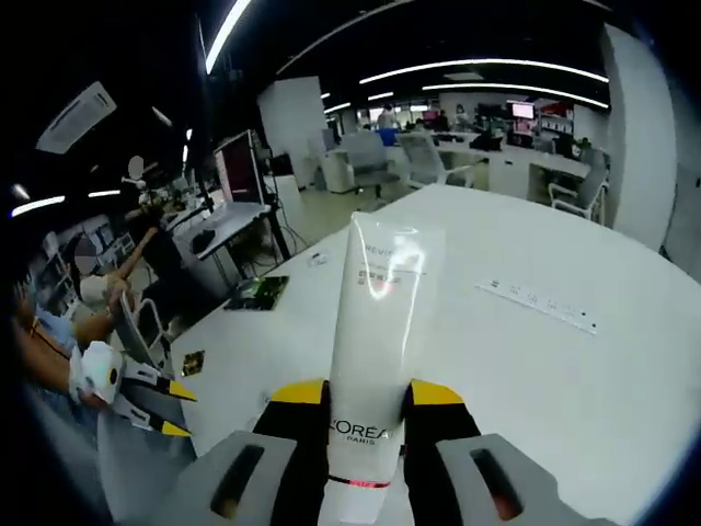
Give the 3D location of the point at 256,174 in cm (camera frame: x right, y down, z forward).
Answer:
(-29.6, -27.3, 54.4)

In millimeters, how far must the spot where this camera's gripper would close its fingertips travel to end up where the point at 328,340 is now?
260

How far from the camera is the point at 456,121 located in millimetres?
4337

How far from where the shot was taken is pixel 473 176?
5.644 feet

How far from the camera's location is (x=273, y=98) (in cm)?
318.5

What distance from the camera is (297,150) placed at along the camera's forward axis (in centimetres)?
385.4

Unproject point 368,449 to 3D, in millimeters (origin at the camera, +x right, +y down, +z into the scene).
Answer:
(2, 83, 87)

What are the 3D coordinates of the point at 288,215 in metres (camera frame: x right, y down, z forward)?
(-0.673, -0.522, 1.926)

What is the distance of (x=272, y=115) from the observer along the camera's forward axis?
137.07 inches

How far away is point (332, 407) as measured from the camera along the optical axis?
0.091m

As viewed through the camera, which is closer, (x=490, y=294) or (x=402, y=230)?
(x=402, y=230)

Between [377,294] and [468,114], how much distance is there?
19.462 ft

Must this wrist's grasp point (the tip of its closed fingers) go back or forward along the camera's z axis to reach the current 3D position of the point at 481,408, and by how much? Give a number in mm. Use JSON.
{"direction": "forward", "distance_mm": 103}

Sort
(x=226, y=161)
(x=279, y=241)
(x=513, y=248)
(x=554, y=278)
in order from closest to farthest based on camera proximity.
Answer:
(x=554, y=278), (x=513, y=248), (x=226, y=161), (x=279, y=241)

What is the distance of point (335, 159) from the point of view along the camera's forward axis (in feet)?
10.134

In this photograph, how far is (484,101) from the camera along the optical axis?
3592 mm

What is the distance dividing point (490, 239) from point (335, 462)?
59.2 centimetres

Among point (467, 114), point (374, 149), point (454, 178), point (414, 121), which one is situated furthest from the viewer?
point (414, 121)

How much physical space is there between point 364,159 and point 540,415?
271.2cm

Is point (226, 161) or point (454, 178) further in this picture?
point (454, 178)

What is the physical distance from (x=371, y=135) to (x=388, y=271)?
285.0 cm

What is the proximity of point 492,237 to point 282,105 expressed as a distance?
4543mm

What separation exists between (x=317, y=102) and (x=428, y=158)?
3.528 metres

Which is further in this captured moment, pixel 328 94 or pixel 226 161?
pixel 328 94

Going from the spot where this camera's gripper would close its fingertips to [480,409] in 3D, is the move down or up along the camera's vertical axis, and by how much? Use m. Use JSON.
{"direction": "down", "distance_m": 0.114}

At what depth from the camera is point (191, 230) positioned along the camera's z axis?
1.306m

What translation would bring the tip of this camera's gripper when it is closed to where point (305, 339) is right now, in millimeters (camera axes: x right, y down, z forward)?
(-114, 56, 252)
